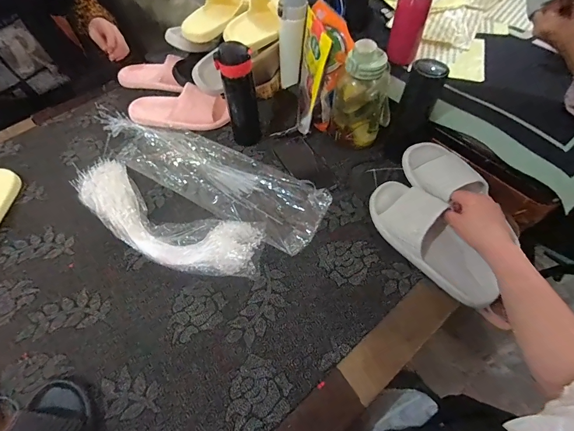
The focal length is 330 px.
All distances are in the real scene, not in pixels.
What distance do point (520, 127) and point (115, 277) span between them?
0.78 metres

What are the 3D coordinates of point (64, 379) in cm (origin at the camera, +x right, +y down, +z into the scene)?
(-33.2, 24.5, 49.2)

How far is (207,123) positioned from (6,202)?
0.44m

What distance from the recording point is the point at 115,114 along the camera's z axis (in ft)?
2.70

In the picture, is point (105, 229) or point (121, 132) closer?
point (105, 229)

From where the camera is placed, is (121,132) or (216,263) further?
(121,132)

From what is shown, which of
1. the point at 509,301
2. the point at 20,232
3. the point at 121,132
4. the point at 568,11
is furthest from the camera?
the point at 121,132

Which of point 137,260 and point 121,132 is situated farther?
point 121,132

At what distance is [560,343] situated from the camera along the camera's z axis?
0.42 metres

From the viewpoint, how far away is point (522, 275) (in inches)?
18.62

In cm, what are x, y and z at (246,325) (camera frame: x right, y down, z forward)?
(-6.6, 17.8, 53.9)

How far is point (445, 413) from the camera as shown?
0.52 m

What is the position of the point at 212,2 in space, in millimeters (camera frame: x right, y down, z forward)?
(-188, -533, 828)

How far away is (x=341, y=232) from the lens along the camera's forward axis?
62.9 cm

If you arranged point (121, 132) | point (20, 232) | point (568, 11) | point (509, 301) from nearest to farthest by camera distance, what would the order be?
point (509, 301)
point (568, 11)
point (20, 232)
point (121, 132)

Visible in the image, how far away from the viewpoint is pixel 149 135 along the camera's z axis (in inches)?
30.28

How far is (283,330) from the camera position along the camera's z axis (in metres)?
0.53

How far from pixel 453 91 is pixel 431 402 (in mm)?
587

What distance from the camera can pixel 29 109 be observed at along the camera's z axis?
2.871 feet

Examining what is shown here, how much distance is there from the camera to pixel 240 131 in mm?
735

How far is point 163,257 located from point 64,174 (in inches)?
13.36

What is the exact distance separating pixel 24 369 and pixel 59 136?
1.722 feet

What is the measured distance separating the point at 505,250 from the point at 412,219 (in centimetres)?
14.2
